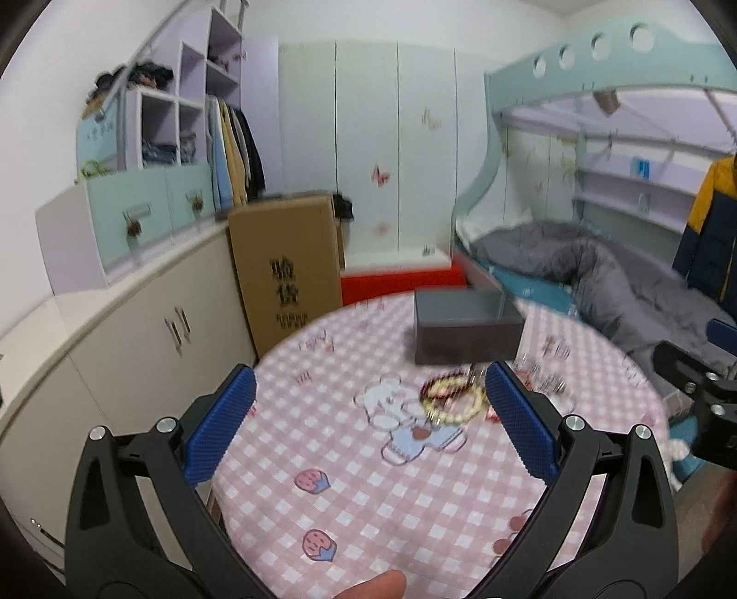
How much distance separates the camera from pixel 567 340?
1.213 ft

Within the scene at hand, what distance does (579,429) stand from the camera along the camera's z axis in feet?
0.186

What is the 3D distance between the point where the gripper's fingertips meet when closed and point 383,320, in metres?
0.338

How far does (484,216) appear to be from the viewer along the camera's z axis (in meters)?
1.863

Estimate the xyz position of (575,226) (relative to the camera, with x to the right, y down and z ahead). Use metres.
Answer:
(1.357, -0.384, 1.506)

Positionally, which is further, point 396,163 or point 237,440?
point 396,163

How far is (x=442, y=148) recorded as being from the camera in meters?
1.677

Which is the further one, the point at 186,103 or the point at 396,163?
the point at 396,163

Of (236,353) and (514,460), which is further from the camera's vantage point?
(236,353)

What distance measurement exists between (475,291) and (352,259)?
1384 millimetres

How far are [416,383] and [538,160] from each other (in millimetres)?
2118

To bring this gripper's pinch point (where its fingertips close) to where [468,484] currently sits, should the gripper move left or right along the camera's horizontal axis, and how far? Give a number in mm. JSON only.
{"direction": "right", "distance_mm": 87}

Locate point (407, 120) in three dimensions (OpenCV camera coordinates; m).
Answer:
(0.232, -1.044, 1.588)

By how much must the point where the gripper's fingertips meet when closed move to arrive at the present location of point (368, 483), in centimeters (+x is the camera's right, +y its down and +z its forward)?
(-0.2, 14.2, 7.7)

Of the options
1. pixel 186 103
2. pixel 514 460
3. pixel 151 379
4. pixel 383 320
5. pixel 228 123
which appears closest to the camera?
pixel 514 460

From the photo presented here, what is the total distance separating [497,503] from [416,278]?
58.04 inches

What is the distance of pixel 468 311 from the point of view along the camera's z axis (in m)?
0.414

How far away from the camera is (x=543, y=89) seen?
967 mm

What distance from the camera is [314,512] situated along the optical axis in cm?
17.8

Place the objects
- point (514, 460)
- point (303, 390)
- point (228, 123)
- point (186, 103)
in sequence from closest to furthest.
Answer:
point (514, 460)
point (303, 390)
point (186, 103)
point (228, 123)

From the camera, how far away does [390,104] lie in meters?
1.540

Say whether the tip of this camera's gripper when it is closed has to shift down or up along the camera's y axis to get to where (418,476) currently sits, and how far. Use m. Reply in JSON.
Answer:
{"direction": "down", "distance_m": 0.138}

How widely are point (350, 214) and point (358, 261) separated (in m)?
0.289

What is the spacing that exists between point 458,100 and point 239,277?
5.593 feet

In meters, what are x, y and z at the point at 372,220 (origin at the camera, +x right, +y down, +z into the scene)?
(0.013, -0.414, 1.836)

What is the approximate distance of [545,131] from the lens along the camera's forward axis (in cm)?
160.8

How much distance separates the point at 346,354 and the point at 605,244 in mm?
1614
